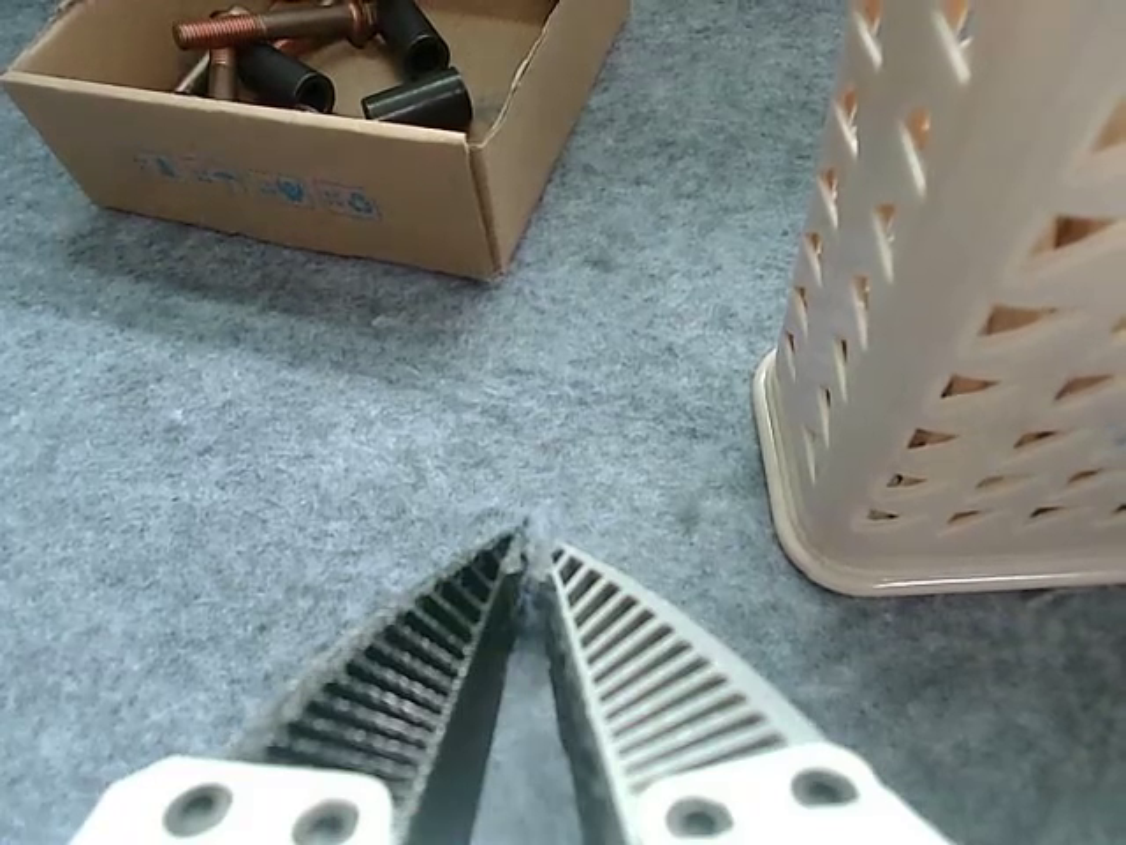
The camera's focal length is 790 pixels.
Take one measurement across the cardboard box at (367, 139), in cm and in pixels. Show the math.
Real size ≈ 16.1 cm
Endpoints: (44, 139), (565, 139)
Apparent size = 565 - 44 = 521 px
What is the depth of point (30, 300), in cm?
25.3
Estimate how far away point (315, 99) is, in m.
0.282
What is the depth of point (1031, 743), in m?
0.162
